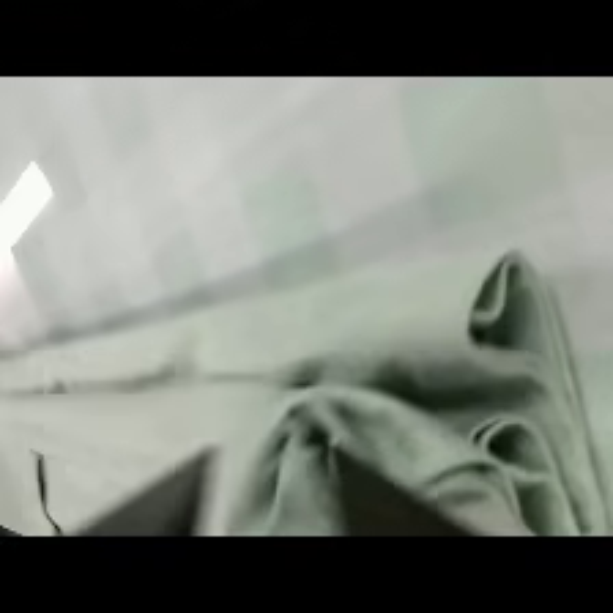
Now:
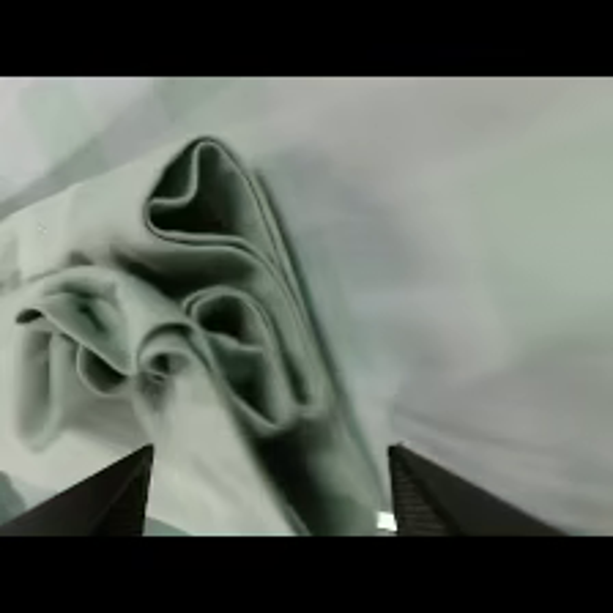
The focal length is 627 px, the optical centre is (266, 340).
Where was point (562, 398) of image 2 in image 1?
out of view
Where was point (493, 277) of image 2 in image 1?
out of view
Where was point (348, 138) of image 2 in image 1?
out of view
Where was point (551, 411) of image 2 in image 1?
out of view
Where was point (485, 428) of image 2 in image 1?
out of view
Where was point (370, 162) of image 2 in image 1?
out of view
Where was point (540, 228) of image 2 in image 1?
out of view
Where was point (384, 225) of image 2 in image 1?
out of view
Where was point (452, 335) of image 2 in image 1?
out of view
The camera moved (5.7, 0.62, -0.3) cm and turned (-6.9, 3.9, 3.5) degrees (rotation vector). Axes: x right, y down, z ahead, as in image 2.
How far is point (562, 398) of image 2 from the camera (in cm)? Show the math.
In image 1: out of view, so can't triangulate
Depth: about 14.8 cm
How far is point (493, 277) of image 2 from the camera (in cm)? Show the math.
In image 1: out of view, so can't triangulate
Depth: about 14.7 cm
